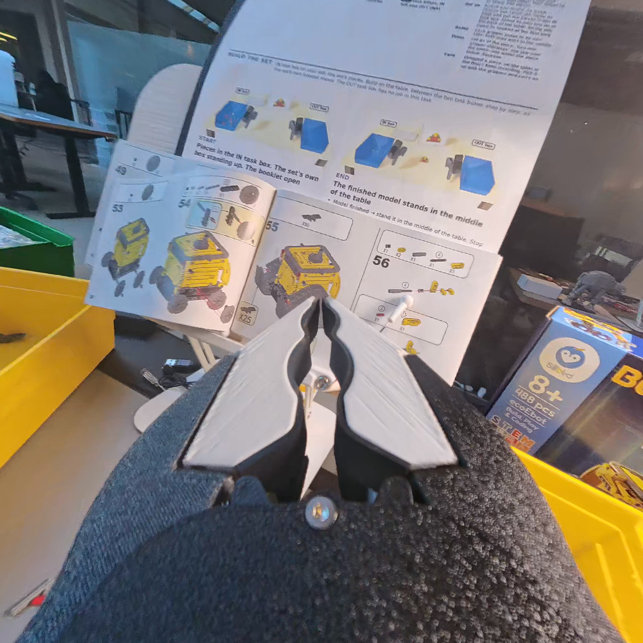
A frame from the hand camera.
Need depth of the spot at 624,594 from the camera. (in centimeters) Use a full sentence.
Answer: The camera is separated from the spot at 624,594 by 22.4 centimeters.
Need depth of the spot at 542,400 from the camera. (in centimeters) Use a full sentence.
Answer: The camera is separated from the spot at 542,400 by 30.3 centimeters.
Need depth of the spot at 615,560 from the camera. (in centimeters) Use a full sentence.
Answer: The camera is separated from the spot at 615,560 by 24.3 centimeters.
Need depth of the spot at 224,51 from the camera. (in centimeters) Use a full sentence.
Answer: The camera is separated from the spot at 224,51 by 26.4 centimeters.
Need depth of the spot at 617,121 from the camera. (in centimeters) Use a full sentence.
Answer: The camera is separated from the spot at 617,121 by 240.3 centimeters.
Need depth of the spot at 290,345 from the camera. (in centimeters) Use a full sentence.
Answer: The camera is separated from the spot at 290,345 by 9.9 centimeters.
